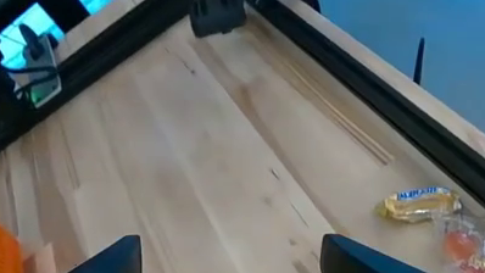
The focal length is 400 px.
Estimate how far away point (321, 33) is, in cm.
42.8
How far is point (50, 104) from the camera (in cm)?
58.8
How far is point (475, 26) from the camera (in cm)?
134.7
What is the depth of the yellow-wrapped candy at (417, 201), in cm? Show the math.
Physical size ≈ 2.6 cm
Opposite edges: (416, 188), (421, 221)
Size in pixels = √((421 - 416)² + (221 - 188)²) = 33 px
Distance from the camera = focal length · physical size / size in pixels = 400 · 2.6 / 33 = 31.5 cm
